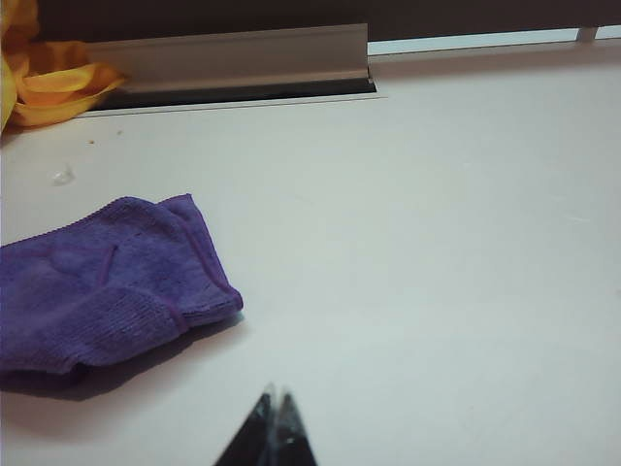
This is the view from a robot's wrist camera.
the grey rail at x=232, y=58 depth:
58.0 centimeters
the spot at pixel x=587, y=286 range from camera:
26.8 centimeters
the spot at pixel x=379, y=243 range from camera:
31.2 centimeters
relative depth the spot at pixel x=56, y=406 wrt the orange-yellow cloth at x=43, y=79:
-28.3 centimeters
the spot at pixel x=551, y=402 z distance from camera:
21.3 centimeters
